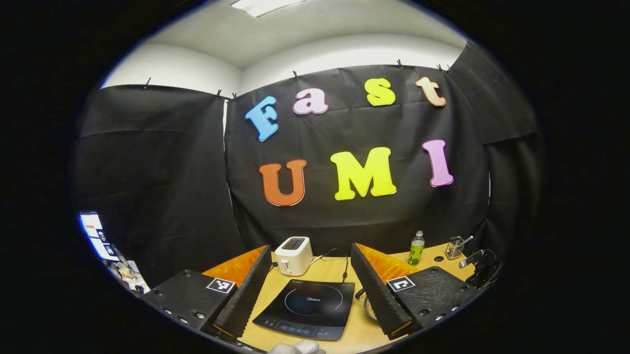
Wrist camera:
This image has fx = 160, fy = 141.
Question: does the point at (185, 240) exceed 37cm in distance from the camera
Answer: yes

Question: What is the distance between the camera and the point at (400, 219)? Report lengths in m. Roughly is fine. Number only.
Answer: 0.75

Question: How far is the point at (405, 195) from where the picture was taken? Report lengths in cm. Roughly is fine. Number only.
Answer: 74

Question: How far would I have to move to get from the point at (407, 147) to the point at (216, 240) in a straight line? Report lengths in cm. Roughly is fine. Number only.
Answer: 132

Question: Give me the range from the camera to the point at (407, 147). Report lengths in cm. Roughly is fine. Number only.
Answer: 72

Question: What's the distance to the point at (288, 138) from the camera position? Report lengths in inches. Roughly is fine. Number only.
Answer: 36

